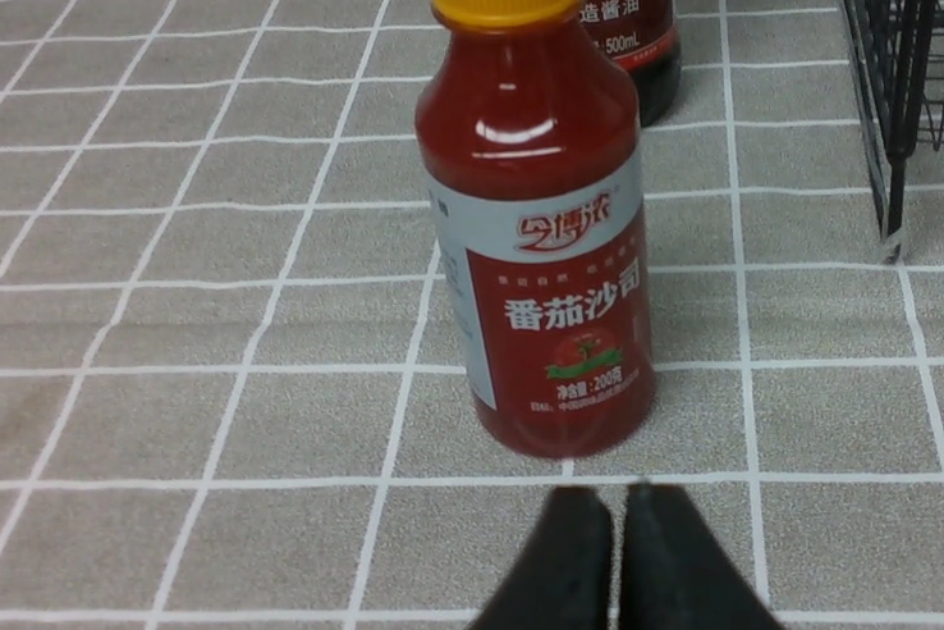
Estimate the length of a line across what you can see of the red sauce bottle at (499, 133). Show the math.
True span: about 5.0 cm
Edge pixels: (418, 138), (639, 125)
Apparent span = sqrt((639 - 418)^2 + (138 - 125)^2) = 221 px
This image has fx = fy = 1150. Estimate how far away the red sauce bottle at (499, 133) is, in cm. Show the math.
Depth = focal length * true span / apparent span = 1150 * 5.0 / 221 = 26.0 cm
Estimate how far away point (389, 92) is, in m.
0.469
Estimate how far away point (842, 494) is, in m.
0.296
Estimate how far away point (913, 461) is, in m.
0.303
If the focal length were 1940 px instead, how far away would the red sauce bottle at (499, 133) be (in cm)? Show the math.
Depth = focal length * true span / apparent span = 1940 * 5.0 / 221 = 43.9 cm
